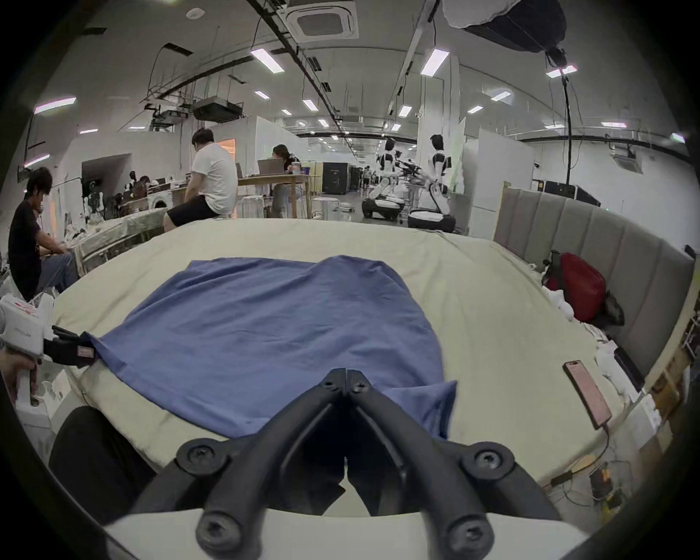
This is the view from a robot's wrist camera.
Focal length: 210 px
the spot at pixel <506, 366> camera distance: 262mm
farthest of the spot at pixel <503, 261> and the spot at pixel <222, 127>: The spot at pixel <222, 127>
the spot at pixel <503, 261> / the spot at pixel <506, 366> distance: 650mm
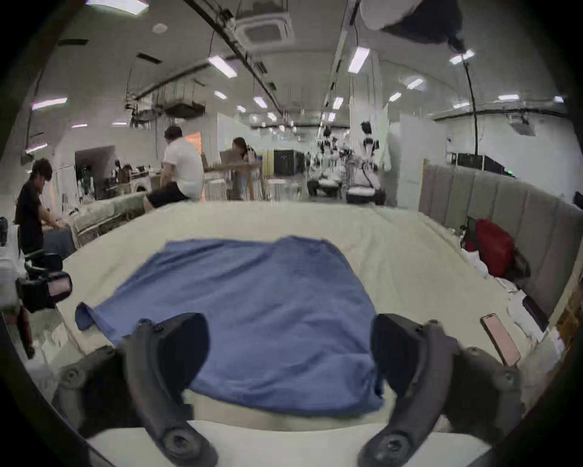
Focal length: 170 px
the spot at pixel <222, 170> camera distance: 1838mm
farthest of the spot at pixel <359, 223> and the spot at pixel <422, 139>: The spot at pixel <422, 139>
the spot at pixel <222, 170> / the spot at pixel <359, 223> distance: 1702mm
